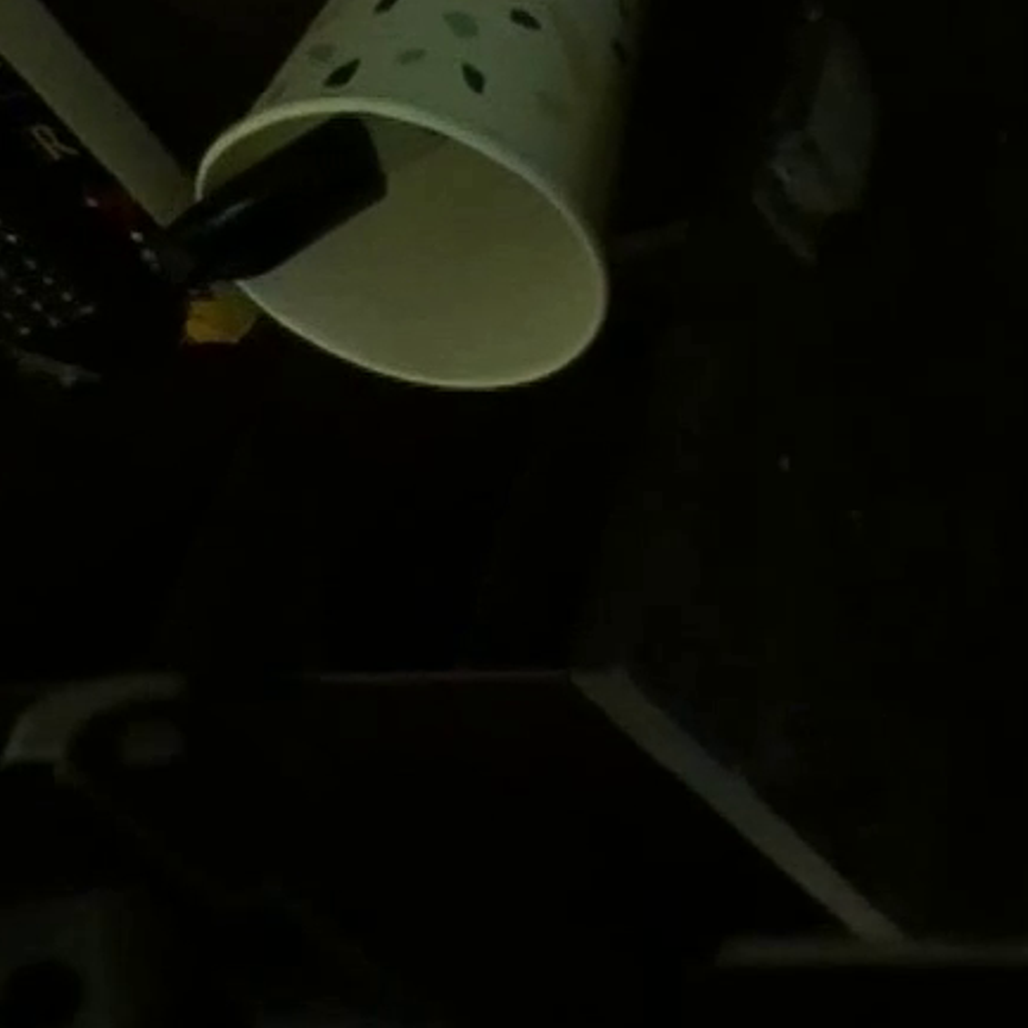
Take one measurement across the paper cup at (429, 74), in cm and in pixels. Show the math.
Physical size ≈ 7.3 cm
Opposite edges: (330, 0), (605, 207)
Apparent size = √((605 - 330)² + (207 - 0)²) = 344 px
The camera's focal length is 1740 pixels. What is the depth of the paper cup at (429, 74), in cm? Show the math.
Depth = focal length × physical size / apparent size = 1740 × 7.3 / 344 = 36.9 cm
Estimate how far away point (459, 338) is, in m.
0.39
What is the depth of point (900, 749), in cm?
28.0
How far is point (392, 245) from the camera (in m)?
0.39
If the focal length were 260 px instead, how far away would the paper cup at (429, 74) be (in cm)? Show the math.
Depth = focal length × physical size / apparent size = 260 × 7.3 / 344 = 5.5 cm
